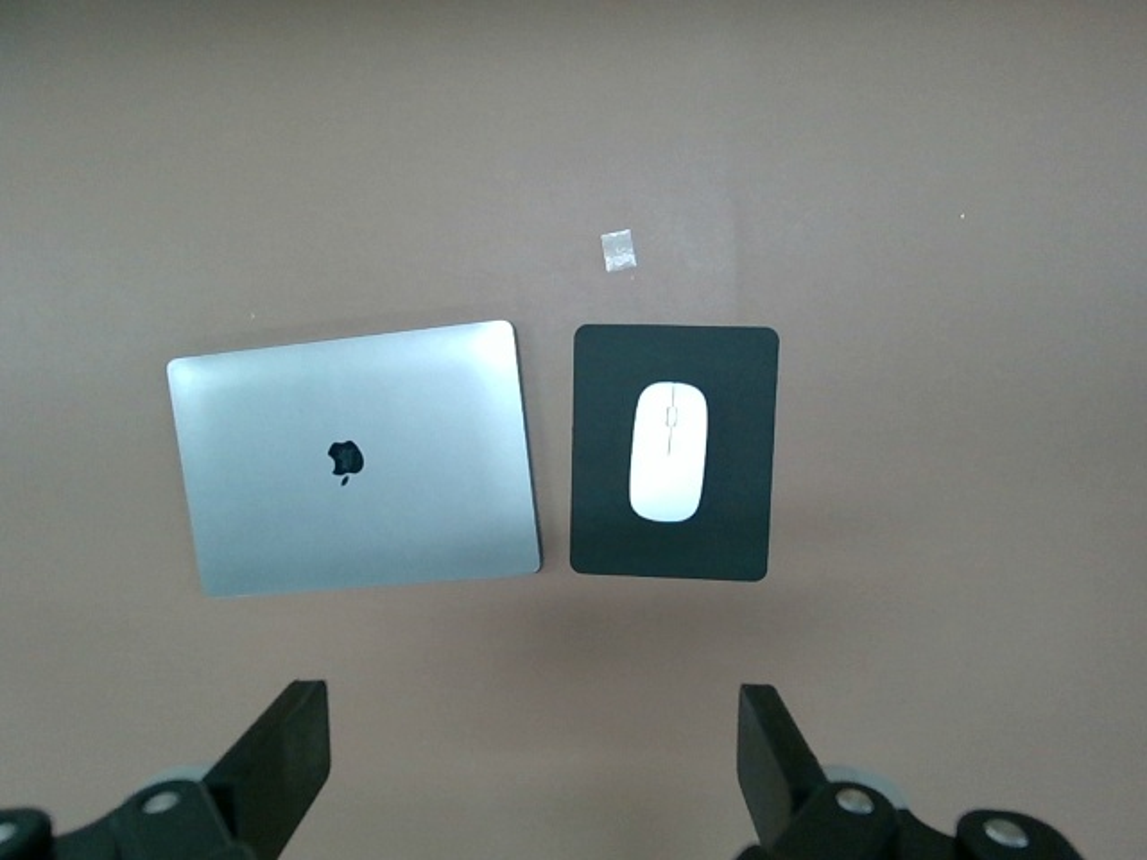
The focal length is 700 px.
Quick one: the mouse or the silver laptop, which is bigger?
Answer: The silver laptop
If I drew a straight line from the silver laptop @ 355,461 to the mouse @ 671,416, how long would it be in millimetres? A rough figure will do. Write numbers in words.
Answer: Two hundred sixty-three millimetres
How wide must the gripper open to fit around the silver laptop in millimetres? A rough figure will do. Write numbers in words.
Answer: Two hundred seven millimetres
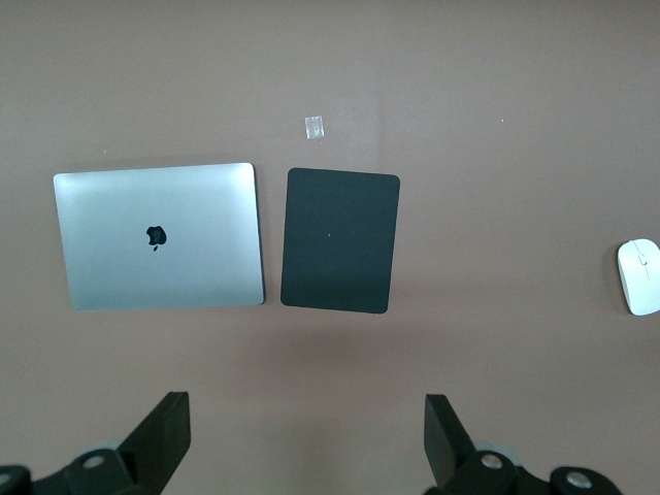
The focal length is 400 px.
If I drew a straight line from the silver laptop @ 157,237 to the mouse @ 640,253, how long would it be in millimetres? A rough figure will do. Write numbers in words.
Answer: Seven hundred four millimetres
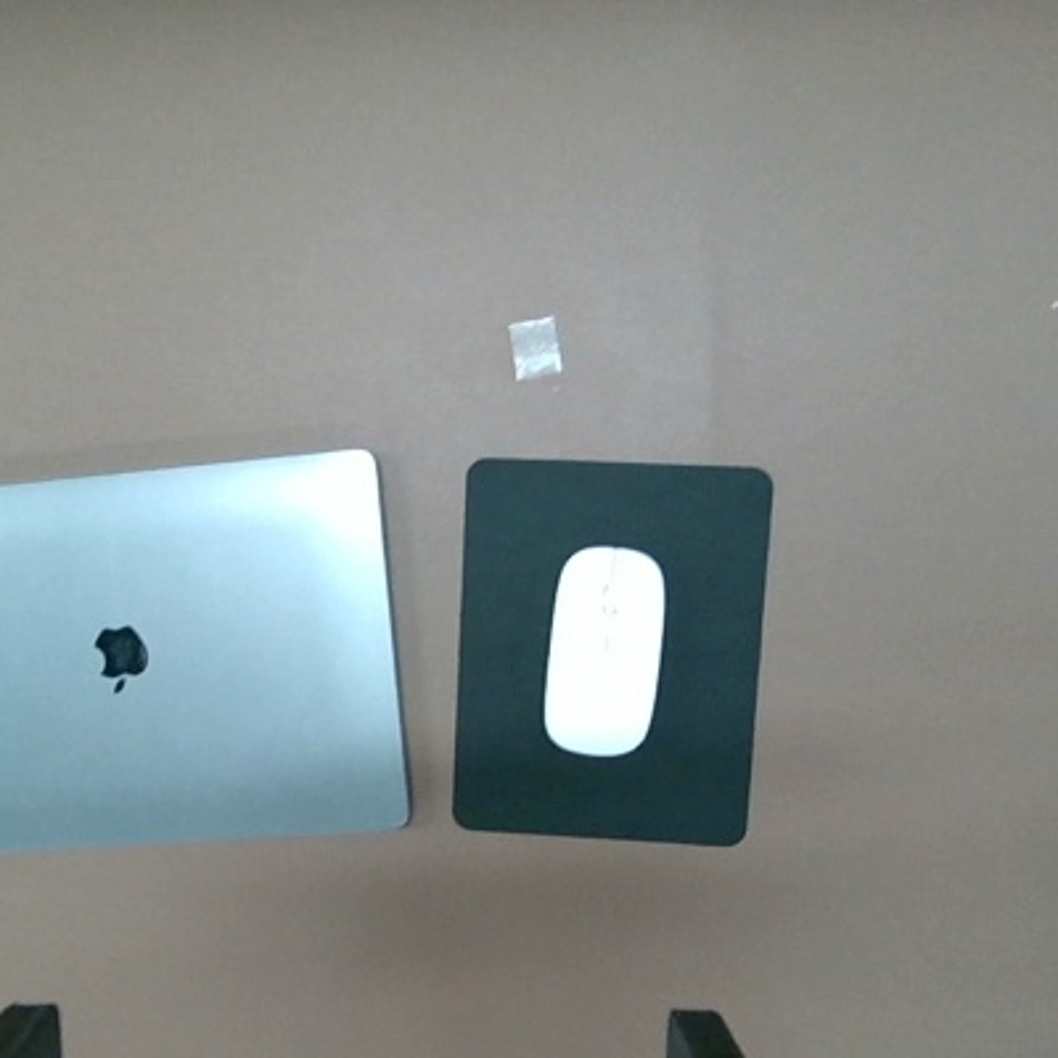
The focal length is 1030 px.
If I drew a straight line from the silver laptop @ 144,654 to the mouse @ 609,601, how long would it be in millimetres? A rough figure will do. Write numbers in words.
Answer: Two hundred fifty-eight millimetres
